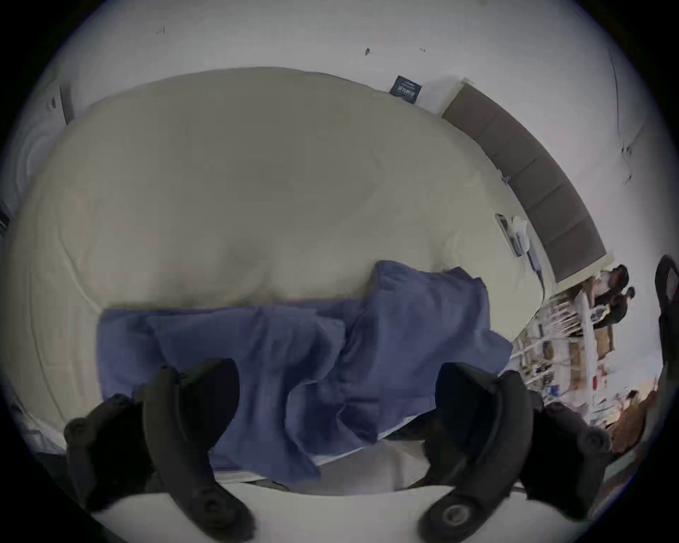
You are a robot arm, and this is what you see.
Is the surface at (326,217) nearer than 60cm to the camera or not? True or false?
true
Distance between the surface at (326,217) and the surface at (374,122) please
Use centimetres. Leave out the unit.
37.3
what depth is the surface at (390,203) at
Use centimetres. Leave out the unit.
27.6
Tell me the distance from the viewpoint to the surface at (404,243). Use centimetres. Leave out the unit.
25.5
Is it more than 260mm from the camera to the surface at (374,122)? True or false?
true
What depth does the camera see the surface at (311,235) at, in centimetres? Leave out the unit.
20.4
